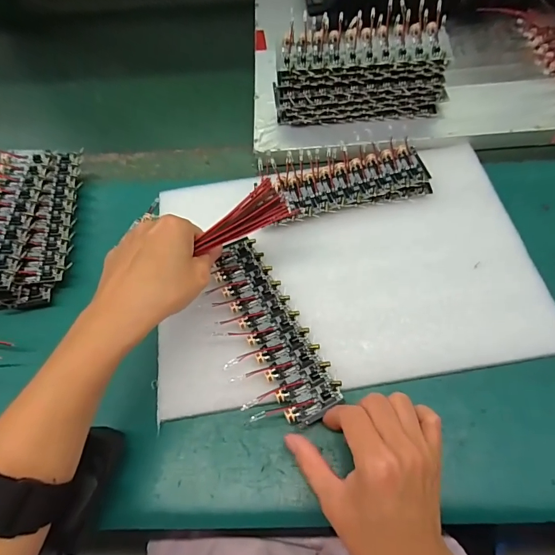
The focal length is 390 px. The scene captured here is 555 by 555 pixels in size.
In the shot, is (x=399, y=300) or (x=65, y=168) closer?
(x=399, y=300)

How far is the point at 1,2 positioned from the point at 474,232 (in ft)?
2.470

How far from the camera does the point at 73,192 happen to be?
1.293 feet

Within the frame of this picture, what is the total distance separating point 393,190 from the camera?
1.164 ft

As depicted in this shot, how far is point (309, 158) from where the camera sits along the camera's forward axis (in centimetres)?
37.5

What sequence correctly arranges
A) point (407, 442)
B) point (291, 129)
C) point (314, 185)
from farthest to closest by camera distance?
point (291, 129) → point (314, 185) → point (407, 442)

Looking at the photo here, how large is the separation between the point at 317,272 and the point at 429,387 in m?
0.125

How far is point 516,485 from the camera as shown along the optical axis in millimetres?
257

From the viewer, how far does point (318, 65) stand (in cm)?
37.3

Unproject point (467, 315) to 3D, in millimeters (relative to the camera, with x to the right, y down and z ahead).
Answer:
(152, 30, 303)

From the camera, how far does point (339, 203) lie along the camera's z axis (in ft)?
1.156

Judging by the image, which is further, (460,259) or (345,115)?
(345,115)

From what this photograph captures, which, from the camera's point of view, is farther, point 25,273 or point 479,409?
point 25,273

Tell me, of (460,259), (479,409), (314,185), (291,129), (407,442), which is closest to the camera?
(407,442)

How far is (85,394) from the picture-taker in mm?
224

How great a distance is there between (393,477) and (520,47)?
1.656 feet

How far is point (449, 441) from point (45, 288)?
352 millimetres

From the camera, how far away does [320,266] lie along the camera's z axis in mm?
331

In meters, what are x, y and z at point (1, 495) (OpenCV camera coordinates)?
(-0.134, 0.106, 0.191)

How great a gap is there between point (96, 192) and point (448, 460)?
405 millimetres

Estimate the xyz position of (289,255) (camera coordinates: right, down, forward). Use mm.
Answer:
(11, -19, 336)

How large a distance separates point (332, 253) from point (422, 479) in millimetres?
184

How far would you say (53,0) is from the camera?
0.619 metres
